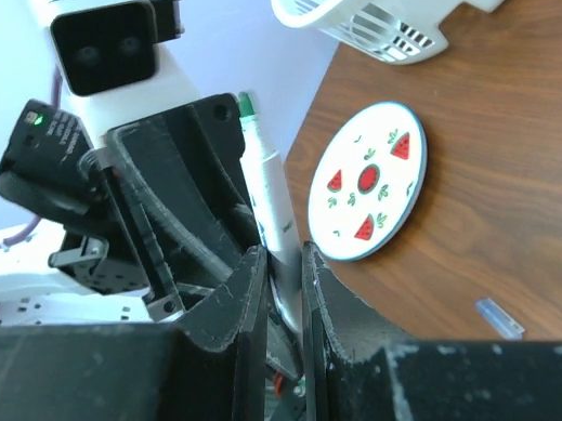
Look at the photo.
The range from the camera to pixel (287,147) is 79.1 cm.
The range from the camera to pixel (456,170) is 42.2 cm.
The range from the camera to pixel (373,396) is 4.2 cm.
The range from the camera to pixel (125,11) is 17.2 cm.
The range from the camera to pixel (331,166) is 60.1 cm.
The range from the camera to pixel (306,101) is 78.2 cm.
